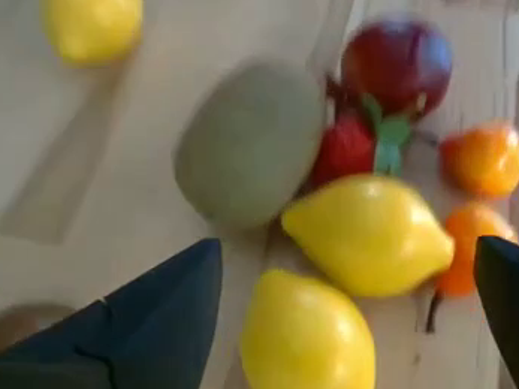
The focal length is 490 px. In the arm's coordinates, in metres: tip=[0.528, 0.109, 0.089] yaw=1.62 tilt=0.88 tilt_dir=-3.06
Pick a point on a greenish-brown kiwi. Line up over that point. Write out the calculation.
Greenish-brown kiwi: at (250, 144)
Spot straight below the gripper: (351, 309)
Error right in the image ≈ -0.034 m
Error up in the image ≈ 0.057 m
Image right, in the arm's axes = (cos(yaw), sin(yaw)) = (cos(1.62), sin(1.62)) = (-0.049, 0.999)
Image up, in the arm's axes = (-sin(yaw), cos(yaw)) = (-0.999, -0.049)
Move = error right × image right + error up × image up = -0.034 × (-0.049, 0.999) + 0.057 × (-0.999, -0.049) = (-0.055, -0.037) m
Target = tip + move = (0.528, 0.109) + (-0.055, -0.037) = (0.473, 0.072) m
Length of the move = √((-0.055)² + (-0.037)²) = 0.066 m
Lined up before moving (within 0.02 m)? 0.066 ≥ 0.02, so no
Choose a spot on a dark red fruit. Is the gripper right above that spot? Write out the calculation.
Dark red fruit: at (398, 60)
Spot straight below the gripper: (351, 309)
Error right in the image ≈ 0.023 m
Error up in the image ≈ 0.094 m
Image right, in the arm's axes = (cos(yaw), sin(yaw)) = (cos(1.62), sin(1.62)) = (-0.049, 0.999)
Image up, in the arm's axes = (-sin(yaw), cos(yaw)) = (-0.999, -0.049)
Move = error right × image right + error up × image up = 0.023 × (-0.049, 0.999) + 0.094 × (-0.999, -0.049) = (-0.095, 0.018) m
Target = tip + move = (0.528, 0.109) + (-0.095, 0.018) = (0.433, 0.127) m
Length of the move = √((-0.095)² + 0.018²) = 0.097 m
Lined up (within 0.02 m)? 0.097 ≥ 0.02, so no
